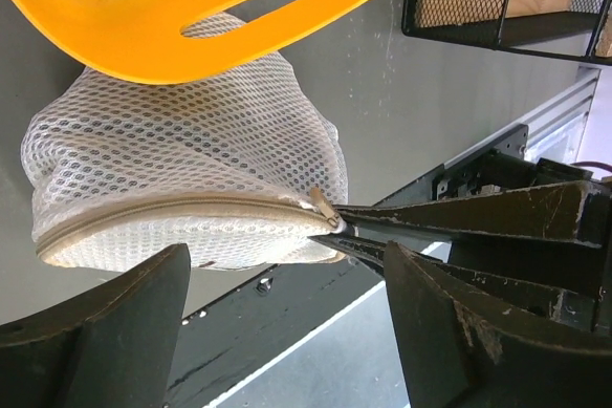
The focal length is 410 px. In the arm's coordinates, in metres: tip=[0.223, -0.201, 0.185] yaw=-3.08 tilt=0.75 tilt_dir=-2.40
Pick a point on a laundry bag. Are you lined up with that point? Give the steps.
Laundry bag: at (224, 164)
Where the gripper would land if lowered straight down: (234, 216)
Gap right in the image ≈ 0.008 m, after correcting for the viewing angle (in raw pixels, the point is left of the landing spot)
Gap up in the image ≈ 0.016 m
Image right, in the arm's axes = (cos(yaw), sin(yaw)) = (cos(-3.08), sin(-3.08)) = (-0.998, -0.062)
Image up, in the arm's axes = (-sin(yaw), cos(yaw)) = (0.062, -0.998)
Move = gap right × image right + gap up × image up = 0.008 × (-0.998, -0.062) + 0.016 × (0.062, -0.998) = (-0.007, -0.016) m
Target = tip + move = (0.223, -0.201) + (-0.007, -0.016) = (0.216, -0.217) m
Length of the move = √((-0.007)² + (-0.016)²) = 0.017 m
Lined up (within 0.02 m)? 0.017 < 0.02, so yes
